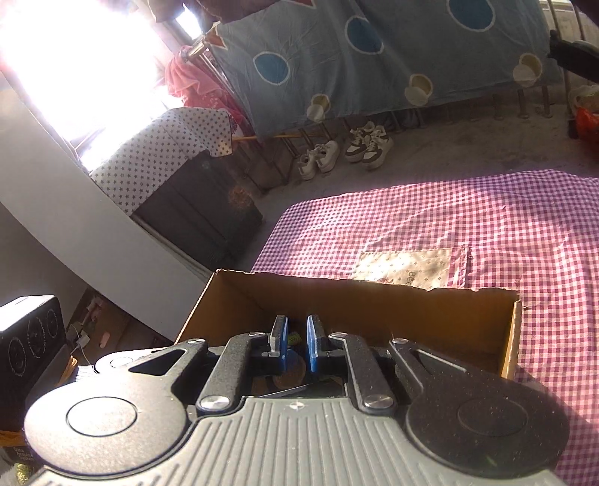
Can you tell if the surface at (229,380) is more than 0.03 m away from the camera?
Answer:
Yes.
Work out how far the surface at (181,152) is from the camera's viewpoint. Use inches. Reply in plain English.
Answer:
In camera coordinates, the surface at (181,152) has a depth of 40.6 in.
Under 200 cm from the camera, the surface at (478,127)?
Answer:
Yes.
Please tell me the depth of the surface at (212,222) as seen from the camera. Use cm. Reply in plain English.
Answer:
The z-distance from the camera to the surface at (212,222) is 122.0 cm.
